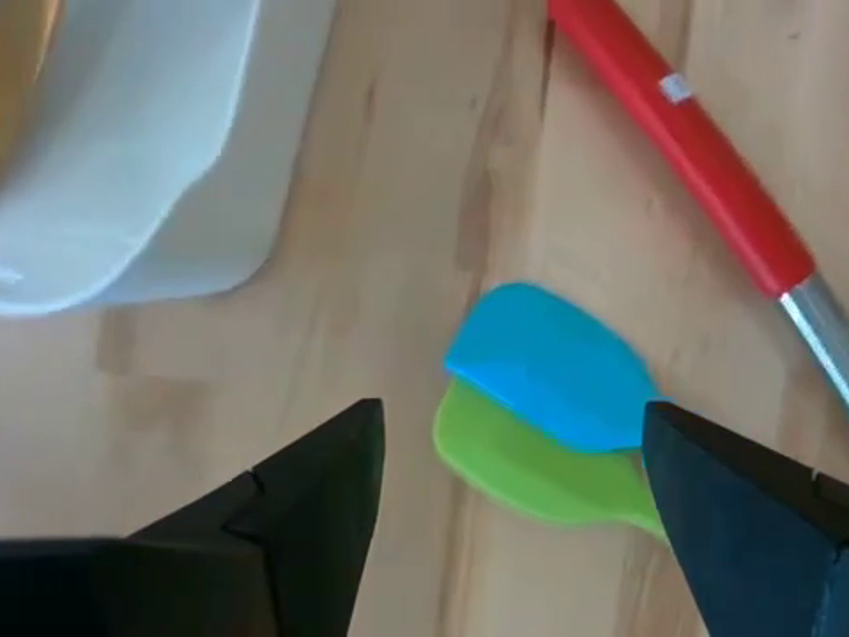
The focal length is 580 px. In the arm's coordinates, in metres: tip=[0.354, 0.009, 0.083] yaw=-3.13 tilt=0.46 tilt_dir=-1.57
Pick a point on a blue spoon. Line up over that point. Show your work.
Blue spoon: at (556, 365)
Going straight down, the gripper lands at: (496, 409)
Gap right in the image ~ 0.018 m
Gap up in the image ~ 0.013 m
Image right, in the arm's axes = (cos(yaw), sin(yaw)) = (cos(-3.13), sin(-3.13)) = (-1.000, -0.012)
Image up, in the arm's axes = (-sin(yaw), cos(yaw)) = (0.012, -1.000)
Move = gap right * image right + gap up * image up = 0.018 * (-1.000, -0.012) + 0.013 * (0.012, -1.000) = (-0.018, -0.013) m
New position = tip + move = (0.354, 0.009) + (-0.018, -0.013) = (0.336, -0.004) m
Length of the move = sqrt((-0.018)**2 + (-0.013)**2) = 0.022 m
Lined up to begin with (within 0.02 m)? 0.022 >= 0.02, so no
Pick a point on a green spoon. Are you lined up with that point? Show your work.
Green spoon: at (529, 468)
Going straight down, the gripper lands at: (496, 409)
Gap right in the image ~ 0.010 m
Gap up in the image ~ -0.018 m
Image right, in the arm's axes = (cos(yaw), sin(yaw)) = (cos(-3.13), sin(-3.13)) = (-1.000, -0.012)
Image up, in the arm's axes = (-sin(yaw), cos(yaw)) = (0.012, -1.000)
Move = gap right * image right + gap up * image up = 0.010 * (-1.000, -0.012) + (-0.018) * (0.012, -1.000) = (-0.010, 0.018) m
New position = tip + move = (0.354, 0.009) + (-0.010, 0.018) = (0.344, 0.027) m
Length of the move = sqrt((-0.010)**2 + 0.018**2) = 0.021 m
Lined up (within 0.02 m)? 0.021 >= 0.02, so no
